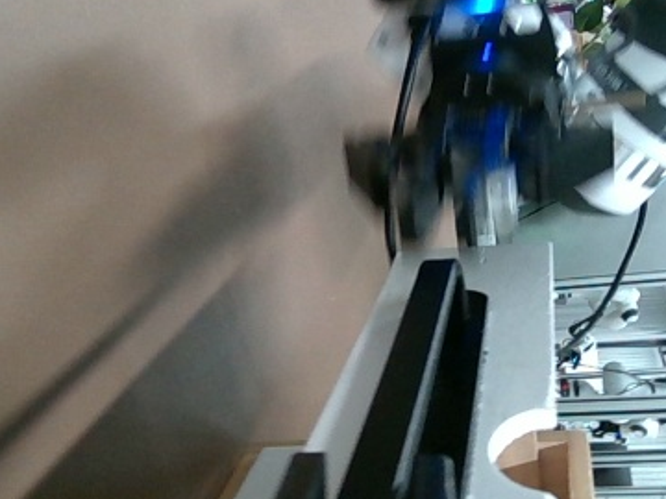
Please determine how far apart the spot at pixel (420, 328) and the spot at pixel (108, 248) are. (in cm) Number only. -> 20
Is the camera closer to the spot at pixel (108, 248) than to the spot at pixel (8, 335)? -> no
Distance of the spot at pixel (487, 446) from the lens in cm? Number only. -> 18
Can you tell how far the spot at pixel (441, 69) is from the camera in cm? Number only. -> 34
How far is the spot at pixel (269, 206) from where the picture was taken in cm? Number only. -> 53
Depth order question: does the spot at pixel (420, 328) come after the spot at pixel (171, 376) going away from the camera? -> no
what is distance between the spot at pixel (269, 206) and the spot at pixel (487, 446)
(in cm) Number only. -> 37
